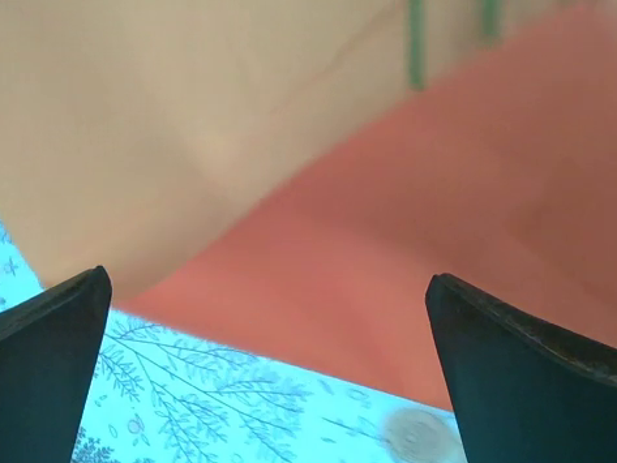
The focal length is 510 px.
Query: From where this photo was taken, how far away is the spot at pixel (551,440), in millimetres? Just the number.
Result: 88
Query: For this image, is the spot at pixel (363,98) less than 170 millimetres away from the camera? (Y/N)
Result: N
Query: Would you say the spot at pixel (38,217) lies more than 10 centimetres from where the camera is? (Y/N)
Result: Y
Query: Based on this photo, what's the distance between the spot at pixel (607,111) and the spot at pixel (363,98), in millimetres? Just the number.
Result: 103
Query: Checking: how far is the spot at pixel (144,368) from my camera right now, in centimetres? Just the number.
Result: 28.1
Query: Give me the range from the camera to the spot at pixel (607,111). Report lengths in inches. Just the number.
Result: 8.7
